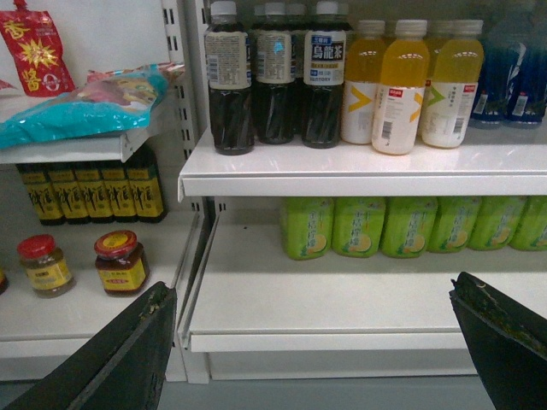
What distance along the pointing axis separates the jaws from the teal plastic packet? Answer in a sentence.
I'd say 38.1 cm.

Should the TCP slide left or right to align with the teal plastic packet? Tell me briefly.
From what I can see, left.

